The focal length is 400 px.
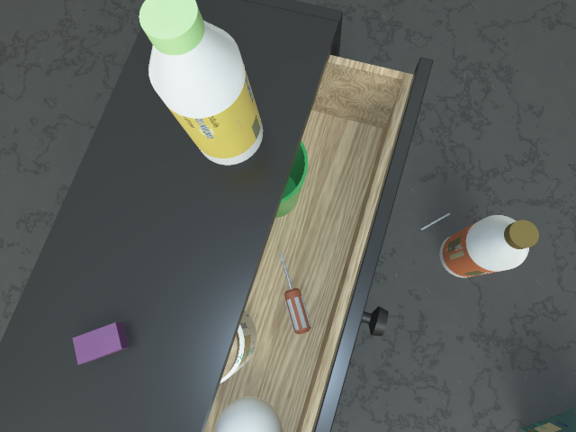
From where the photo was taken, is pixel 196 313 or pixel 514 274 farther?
pixel 514 274

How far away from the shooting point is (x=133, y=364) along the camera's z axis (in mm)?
299

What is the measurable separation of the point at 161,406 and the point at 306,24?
33.6 cm

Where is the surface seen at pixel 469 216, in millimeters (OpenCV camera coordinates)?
(282, 1, 615)

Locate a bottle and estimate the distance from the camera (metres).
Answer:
(202, 80), 0.223 metres

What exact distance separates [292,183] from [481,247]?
0.236 meters

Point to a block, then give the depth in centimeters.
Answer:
(100, 342), 29.3 centimeters

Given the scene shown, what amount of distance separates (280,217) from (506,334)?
0.382m

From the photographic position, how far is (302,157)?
0.383 meters

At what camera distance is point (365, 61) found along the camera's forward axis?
2.255 feet

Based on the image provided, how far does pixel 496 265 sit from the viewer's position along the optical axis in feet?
1.524

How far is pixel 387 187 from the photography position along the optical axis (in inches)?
12.94

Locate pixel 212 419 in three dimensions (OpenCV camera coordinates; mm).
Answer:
(-81, 219, 424)

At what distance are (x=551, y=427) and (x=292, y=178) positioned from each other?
1.533 ft

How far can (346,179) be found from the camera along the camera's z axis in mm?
472

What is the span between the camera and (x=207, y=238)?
1.040 feet

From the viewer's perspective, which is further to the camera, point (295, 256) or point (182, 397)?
point (295, 256)

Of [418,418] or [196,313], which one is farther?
[418,418]

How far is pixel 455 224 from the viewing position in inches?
24.16

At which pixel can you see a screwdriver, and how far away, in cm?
[296,306], 42.5 cm
